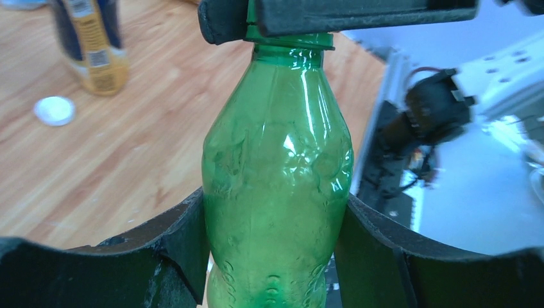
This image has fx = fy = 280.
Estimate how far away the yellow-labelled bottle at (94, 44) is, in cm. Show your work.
True span ≈ 5.4 cm
Opposite edges: (62, 51), (120, 40)
Apparent span = √((120 - 62)² + (51 - 40)²) = 59 px
Distance = focal length × true span / apparent span = 280 × 5.4 / 59 = 25.6 cm
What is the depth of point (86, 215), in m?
0.26
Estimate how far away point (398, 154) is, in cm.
46.7
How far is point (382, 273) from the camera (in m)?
0.08
